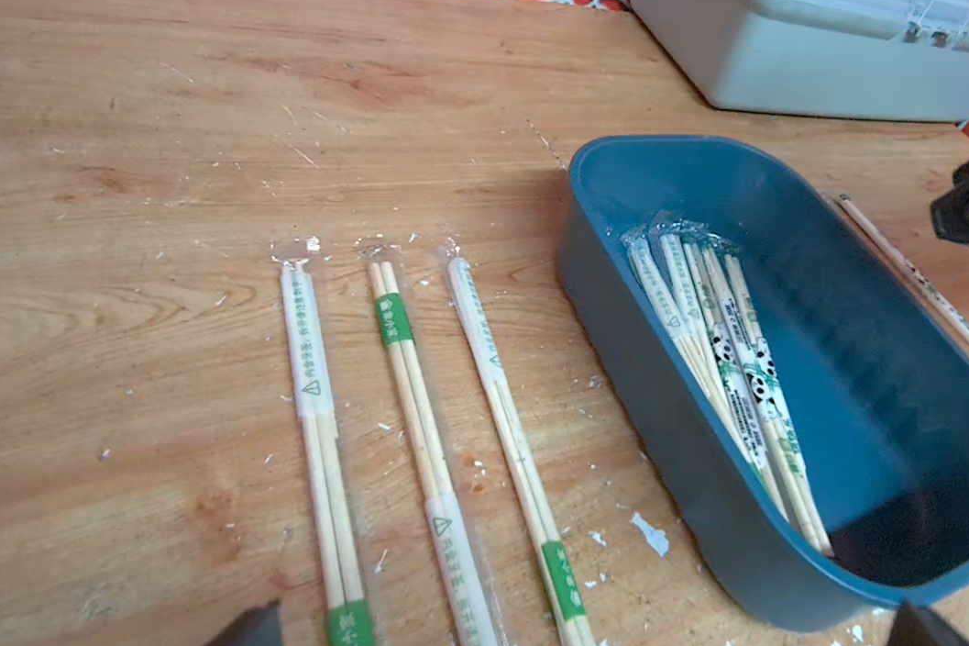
Input: What's the approach distance from the fingertips to the blue storage box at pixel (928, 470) in inches? No need to be exact. Number only.
Output: 7
Input: In this picture, the blue storage box is left of the gripper or right?
Output: right
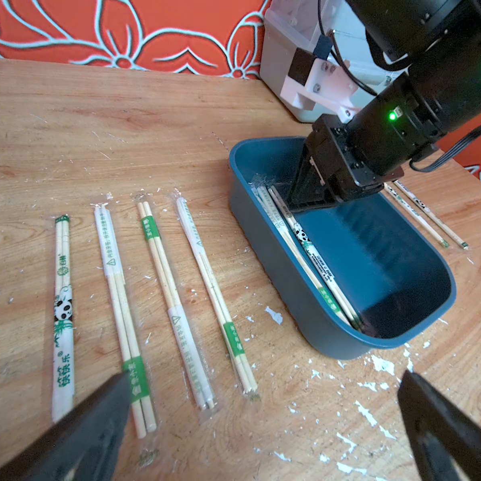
Input: What's the approach distance from the fingertips to the blue storage box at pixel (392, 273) in inches? No need to be exact. Number only.
Output: 8
Input: In this picture, the blue storage box is left of the gripper or right?
Output: right
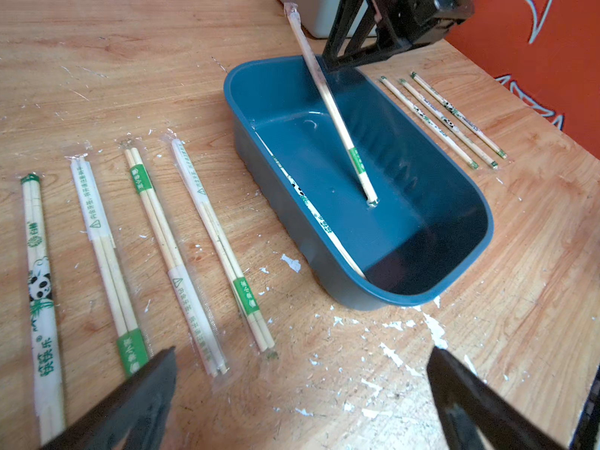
Input: What's the approach distance from the fingertips to the blue storage box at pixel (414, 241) in inches? No need to be exact. Number only.
Output: 6
Input: In this picture, the blue storage box is left of the gripper or right?
Output: right
